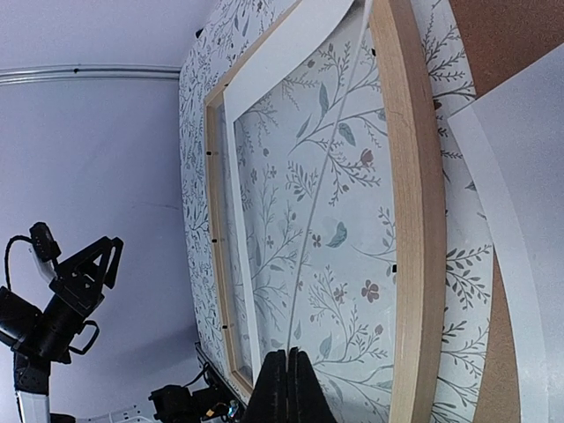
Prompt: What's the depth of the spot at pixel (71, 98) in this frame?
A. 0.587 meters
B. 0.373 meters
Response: A.

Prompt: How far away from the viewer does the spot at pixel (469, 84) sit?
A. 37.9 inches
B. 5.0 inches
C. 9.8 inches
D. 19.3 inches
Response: B.

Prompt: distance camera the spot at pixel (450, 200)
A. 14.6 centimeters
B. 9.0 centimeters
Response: A.

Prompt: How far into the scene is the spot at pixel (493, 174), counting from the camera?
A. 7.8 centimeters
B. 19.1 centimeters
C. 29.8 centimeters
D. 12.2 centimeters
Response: D.

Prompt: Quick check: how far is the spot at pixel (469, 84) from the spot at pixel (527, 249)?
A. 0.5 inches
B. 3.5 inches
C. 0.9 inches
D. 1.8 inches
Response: B.

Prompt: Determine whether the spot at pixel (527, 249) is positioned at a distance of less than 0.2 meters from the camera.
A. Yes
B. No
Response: A.

